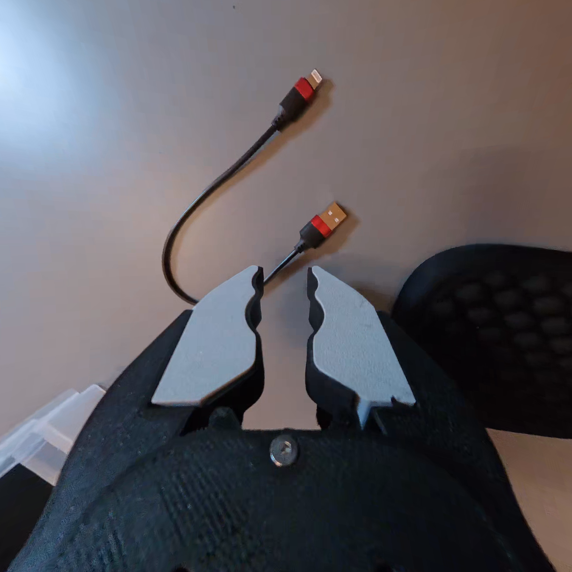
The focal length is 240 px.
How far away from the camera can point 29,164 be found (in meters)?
0.151

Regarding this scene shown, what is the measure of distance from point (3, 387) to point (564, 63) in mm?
446

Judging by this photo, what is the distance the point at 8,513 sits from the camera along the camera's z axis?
207 mm

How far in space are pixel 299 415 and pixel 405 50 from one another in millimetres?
246

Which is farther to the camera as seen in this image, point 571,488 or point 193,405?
point 571,488

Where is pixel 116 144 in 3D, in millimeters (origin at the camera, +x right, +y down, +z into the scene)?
(-102, -85, 145)

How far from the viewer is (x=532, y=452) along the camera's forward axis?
7.74 inches

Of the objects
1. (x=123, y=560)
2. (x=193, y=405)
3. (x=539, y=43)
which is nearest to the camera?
(x=123, y=560)

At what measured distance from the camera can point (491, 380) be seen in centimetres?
15.6

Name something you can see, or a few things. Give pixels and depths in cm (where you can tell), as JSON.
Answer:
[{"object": "grey table", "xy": [123, 123], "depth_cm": 14.1}, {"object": "short black USB cable", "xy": [194, 207]}]

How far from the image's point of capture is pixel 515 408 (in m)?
0.162

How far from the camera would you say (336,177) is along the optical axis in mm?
143

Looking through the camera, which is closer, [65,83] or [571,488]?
[65,83]

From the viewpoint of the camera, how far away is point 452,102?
0.128 m

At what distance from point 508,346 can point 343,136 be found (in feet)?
0.530

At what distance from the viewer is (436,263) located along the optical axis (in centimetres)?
14.6

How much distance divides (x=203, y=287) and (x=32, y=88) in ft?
0.484

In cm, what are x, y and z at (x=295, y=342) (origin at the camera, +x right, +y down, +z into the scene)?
(0.7, 4.3, 18.0)
